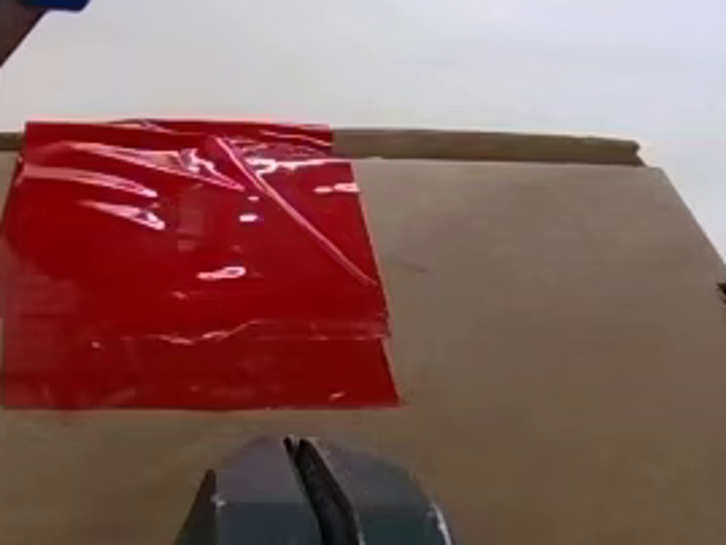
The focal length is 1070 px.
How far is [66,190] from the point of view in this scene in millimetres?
141

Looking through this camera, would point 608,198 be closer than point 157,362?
No

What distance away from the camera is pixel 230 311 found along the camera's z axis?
128 mm

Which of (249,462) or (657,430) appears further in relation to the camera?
(657,430)

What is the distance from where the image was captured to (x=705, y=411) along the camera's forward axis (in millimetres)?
132

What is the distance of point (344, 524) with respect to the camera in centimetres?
7.1

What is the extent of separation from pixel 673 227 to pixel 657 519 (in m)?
0.06

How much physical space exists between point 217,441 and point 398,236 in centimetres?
4.6

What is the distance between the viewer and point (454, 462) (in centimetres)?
11.8

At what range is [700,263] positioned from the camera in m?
0.16

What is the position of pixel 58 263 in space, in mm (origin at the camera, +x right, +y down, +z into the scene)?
(-38, -1, 129)

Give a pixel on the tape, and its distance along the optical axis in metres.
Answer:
(192, 268), 0.133 metres

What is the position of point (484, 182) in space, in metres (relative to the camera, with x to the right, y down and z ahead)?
(0.017, -0.013, 0.162)

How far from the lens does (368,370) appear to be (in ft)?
0.41

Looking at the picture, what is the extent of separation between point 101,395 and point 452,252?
5.4 cm

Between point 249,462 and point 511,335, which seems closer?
point 249,462

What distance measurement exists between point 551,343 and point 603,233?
2.7cm

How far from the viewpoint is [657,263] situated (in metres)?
0.15
